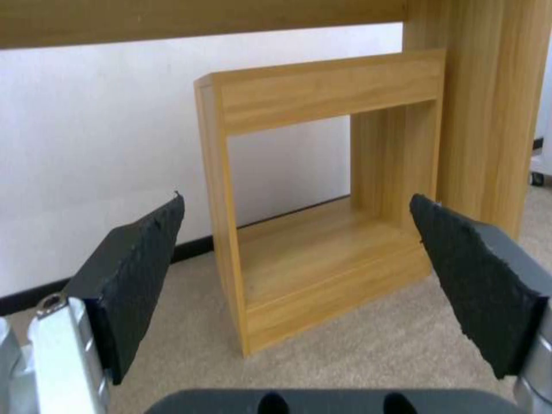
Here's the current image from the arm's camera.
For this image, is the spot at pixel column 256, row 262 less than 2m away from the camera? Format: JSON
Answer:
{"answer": true}
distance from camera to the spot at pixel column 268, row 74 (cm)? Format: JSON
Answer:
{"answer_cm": 54.4}
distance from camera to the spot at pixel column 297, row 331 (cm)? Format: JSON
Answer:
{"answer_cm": 69.3}
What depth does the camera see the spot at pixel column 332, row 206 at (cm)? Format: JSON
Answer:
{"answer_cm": 106.5}
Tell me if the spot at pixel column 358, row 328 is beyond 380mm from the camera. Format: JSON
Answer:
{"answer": true}
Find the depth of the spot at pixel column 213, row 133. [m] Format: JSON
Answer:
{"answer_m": 0.575}
